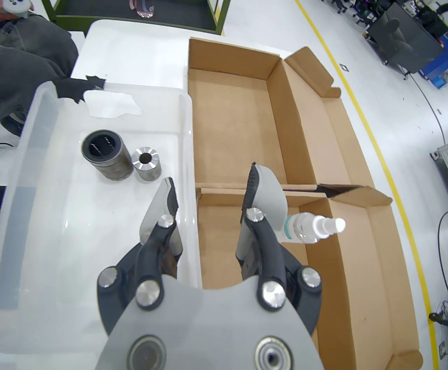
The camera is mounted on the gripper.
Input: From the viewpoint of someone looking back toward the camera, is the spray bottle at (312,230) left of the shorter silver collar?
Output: yes
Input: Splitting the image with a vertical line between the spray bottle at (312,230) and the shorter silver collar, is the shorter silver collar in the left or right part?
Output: left
